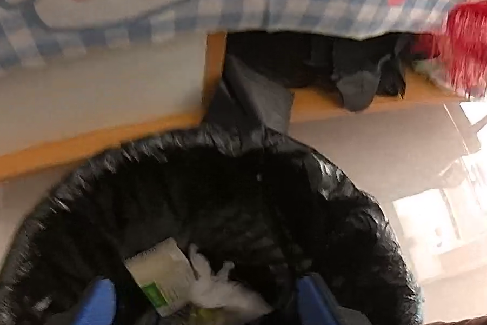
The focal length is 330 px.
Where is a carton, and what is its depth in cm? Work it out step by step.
Pixel: (162, 275)
Opposite edges: (143, 290), (190, 263)
Apparent span = sqrt((190 - 143)^2 + (290 - 263)^2) = 54 px
Physical span: about 5.9 cm
Depth = focal length * physical span / apparent span = 330 * 5.9 / 54 = 36.1 cm
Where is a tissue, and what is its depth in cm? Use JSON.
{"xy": [223, 289], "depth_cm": 38.9}
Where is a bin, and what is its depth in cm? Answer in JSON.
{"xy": [34, 246], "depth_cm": 19.2}
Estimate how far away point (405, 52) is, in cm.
34.7
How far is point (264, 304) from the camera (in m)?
0.385
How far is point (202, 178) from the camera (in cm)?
24.5
